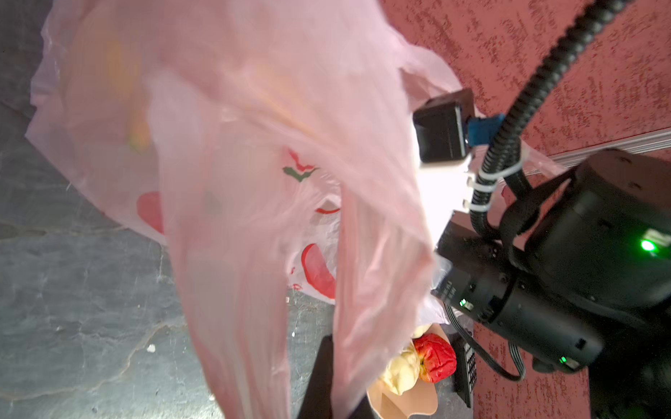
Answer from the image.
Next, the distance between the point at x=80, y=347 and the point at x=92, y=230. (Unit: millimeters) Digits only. 87
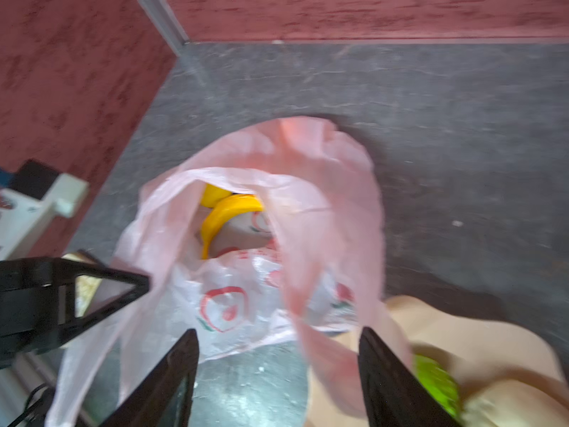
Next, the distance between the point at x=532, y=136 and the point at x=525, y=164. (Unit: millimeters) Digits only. 39
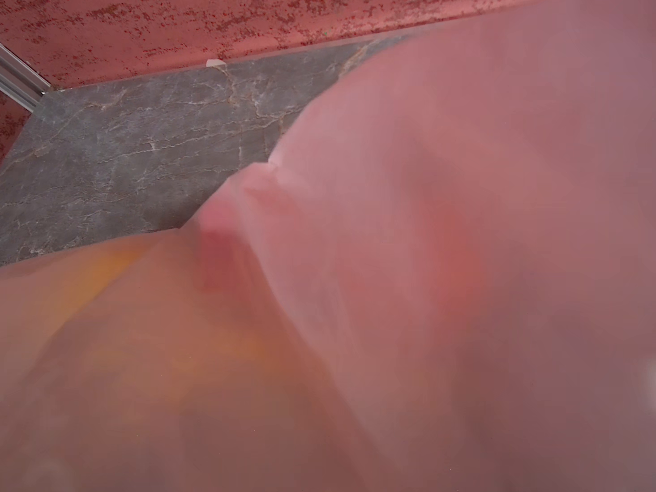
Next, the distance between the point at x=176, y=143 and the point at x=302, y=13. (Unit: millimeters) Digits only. 159
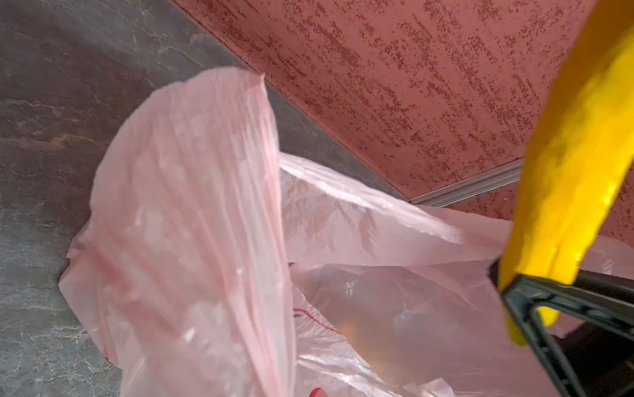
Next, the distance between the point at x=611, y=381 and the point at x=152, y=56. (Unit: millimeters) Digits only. 505
